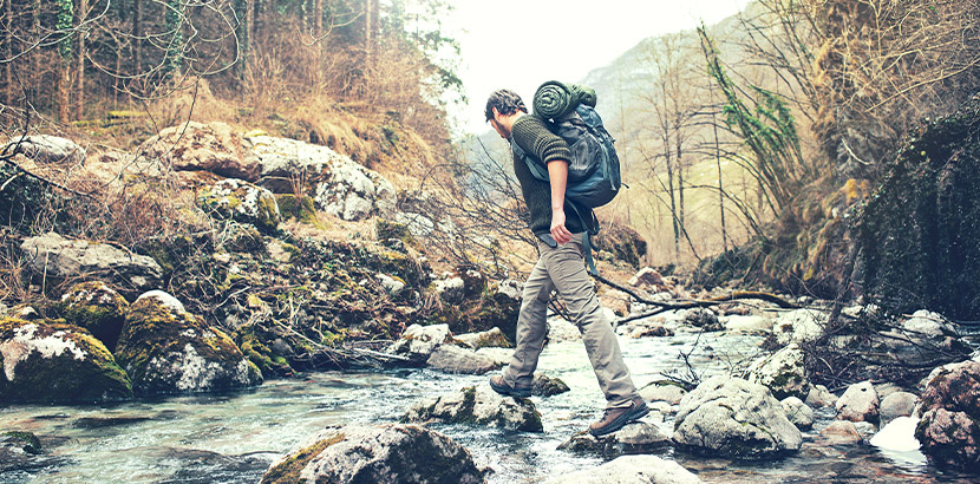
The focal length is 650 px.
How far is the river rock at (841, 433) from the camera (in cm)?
385.9
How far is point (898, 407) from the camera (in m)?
4.04
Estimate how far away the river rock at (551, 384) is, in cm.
580.1
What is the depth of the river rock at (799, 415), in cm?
429.7
